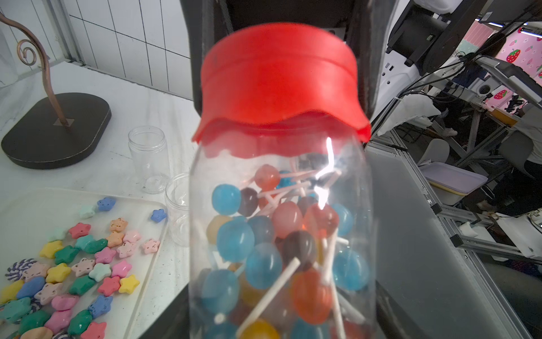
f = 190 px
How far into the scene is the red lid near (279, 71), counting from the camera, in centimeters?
~5.1 centimeters

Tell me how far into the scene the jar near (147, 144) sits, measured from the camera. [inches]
~12.8 inches

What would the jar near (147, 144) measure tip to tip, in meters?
~0.127 meters

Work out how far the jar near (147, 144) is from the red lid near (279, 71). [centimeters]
~35.8 centimeters

